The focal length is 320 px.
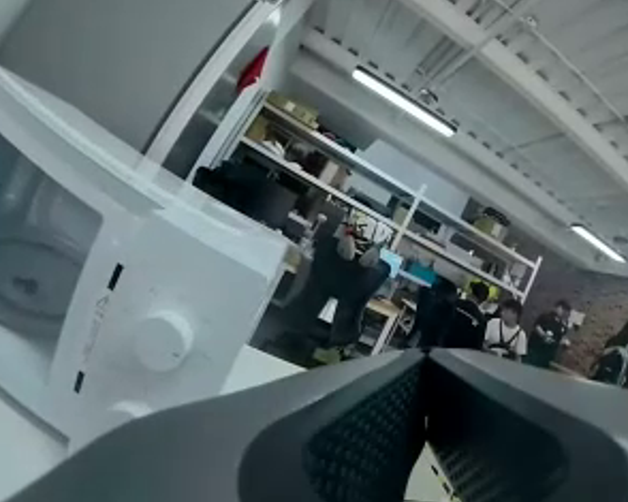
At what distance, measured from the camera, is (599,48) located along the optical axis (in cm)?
111.3

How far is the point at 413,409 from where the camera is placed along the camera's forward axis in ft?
0.341

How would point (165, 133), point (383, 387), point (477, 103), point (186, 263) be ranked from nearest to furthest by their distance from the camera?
point (383, 387)
point (186, 263)
point (165, 133)
point (477, 103)

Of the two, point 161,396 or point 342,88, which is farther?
point 342,88

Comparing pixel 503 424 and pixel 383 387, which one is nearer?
pixel 503 424

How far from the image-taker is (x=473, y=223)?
9.723ft

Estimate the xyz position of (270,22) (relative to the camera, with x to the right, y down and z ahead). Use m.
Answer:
(-0.144, -0.545, 0.708)

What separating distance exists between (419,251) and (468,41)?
2125mm

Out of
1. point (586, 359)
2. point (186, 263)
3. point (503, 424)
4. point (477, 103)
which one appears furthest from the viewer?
point (586, 359)

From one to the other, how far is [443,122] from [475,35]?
2.866 feet

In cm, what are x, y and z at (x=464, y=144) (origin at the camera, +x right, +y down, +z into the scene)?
(151.0, -110.7, 295.4)

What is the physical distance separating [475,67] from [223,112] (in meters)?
2.022

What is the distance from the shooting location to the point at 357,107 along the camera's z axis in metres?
3.252

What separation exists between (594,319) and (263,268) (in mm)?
4281

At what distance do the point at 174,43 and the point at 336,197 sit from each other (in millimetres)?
2388

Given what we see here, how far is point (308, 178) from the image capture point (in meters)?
3.052

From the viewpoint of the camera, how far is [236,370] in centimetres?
55.0

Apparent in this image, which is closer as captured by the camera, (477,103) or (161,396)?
(161,396)

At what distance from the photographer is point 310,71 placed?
10.508 feet

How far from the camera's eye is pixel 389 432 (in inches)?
3.74

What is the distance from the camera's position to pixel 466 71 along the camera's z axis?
209.4 centimetres

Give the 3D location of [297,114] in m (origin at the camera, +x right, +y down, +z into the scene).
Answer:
(-0.191, -1.206, 2.825)

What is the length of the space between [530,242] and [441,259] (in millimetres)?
1267
